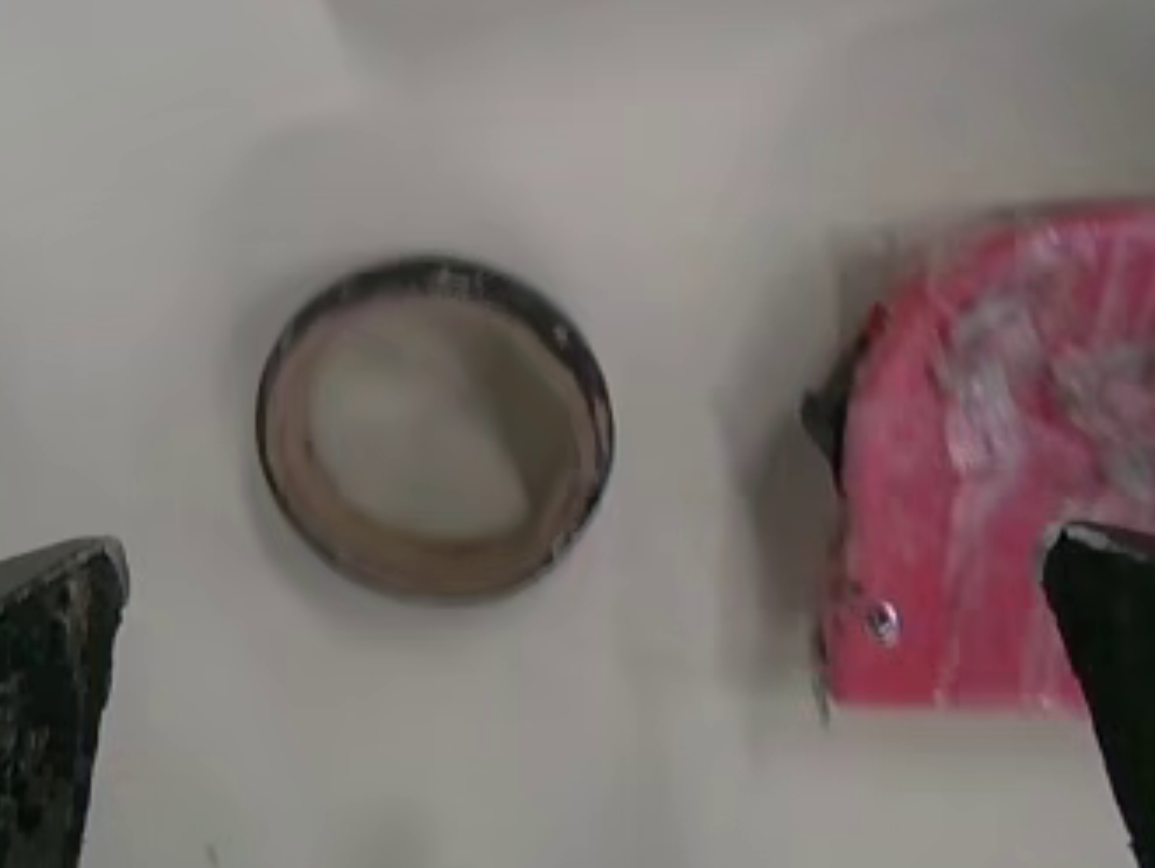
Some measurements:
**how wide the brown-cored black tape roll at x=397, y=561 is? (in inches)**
1.6

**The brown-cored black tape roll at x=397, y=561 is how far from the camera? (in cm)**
16.7

